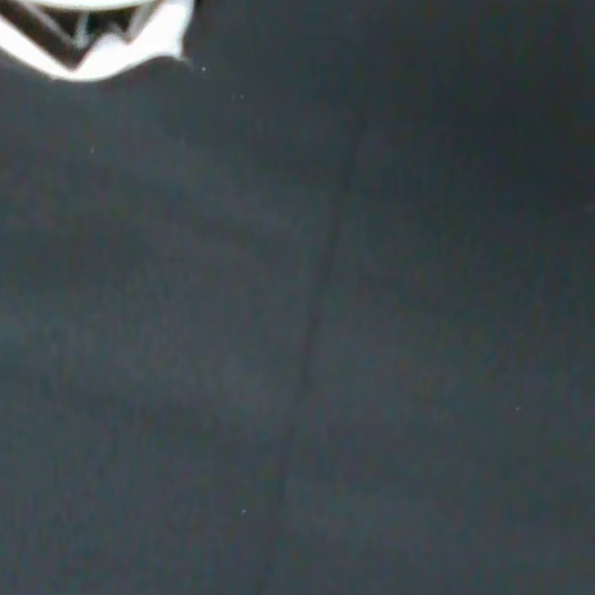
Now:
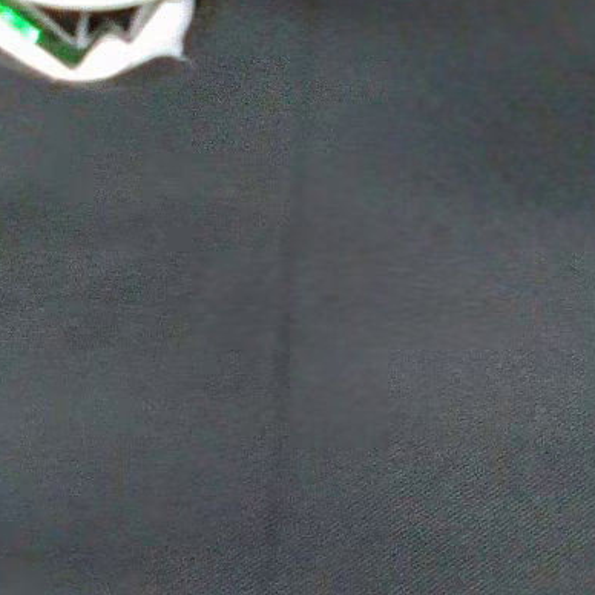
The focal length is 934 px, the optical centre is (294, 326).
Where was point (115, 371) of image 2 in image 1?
[218, 313]
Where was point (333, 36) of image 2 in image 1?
[372, 146]
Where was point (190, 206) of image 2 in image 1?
[274, 226]
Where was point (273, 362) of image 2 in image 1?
[307, 335]
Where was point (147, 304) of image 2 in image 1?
[241, 279]
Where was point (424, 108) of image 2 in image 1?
[414, 211]
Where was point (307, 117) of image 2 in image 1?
[349, 193]
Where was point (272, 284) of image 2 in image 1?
[313, 289]
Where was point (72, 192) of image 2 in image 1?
[205, 194]
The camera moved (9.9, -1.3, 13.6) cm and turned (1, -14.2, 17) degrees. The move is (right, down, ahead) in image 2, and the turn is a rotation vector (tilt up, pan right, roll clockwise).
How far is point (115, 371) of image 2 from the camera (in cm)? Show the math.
Match in image 1: (218, 313)
Lens distortion: small
Without the rotation = (218, 313) rotated by (-1, 14.2, -17) degrees = (450, 318)
Parallax in x = 450 - 115 = 335 px
Pixels from centre = 450 - 294 = 156 px
Depth = (focal length * move right - pixels from centre * move ahead) / parallax = (934 * 9.9 - 156 * 13.6) / 335 = (9246.6 - 2121.6) / 335 = 7125 / 335 = 21.3 cm
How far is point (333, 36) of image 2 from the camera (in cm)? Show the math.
Match in image 1: (372, 146)
Lens distortion: small
Without the rotation = (372, 146) rotated by (-1, 14.2, -17) degrees = (553, 104)
Parallax in x = 553 - 333 = 220 px
Pixels from centre = 553 - 294 = 259 px
Depth = (focal length * move right - pixels from centre * move ahead) / parallax = (934 * 9.9 - 259 * 13.6) / 220 = (9246.6 - 3522.4) / 220 = 5724.2 / 220 = 26.0 cm
